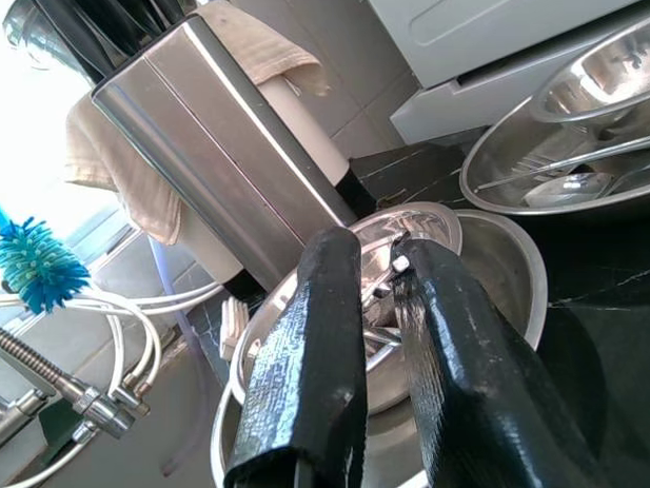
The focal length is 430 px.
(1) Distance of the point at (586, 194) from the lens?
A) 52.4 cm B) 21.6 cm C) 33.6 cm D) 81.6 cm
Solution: B
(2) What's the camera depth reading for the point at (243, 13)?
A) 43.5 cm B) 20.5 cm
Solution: A
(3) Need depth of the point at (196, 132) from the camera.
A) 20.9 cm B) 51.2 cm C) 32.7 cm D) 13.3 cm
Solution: C
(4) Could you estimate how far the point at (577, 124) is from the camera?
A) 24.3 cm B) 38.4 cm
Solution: A
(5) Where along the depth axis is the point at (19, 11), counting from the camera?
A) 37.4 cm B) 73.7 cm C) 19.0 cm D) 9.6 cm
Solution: A
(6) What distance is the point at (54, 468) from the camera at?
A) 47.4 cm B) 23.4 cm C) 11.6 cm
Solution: A
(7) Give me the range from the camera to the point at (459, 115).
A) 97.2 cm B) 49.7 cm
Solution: B
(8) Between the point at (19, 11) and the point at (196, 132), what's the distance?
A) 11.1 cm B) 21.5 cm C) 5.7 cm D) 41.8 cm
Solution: B
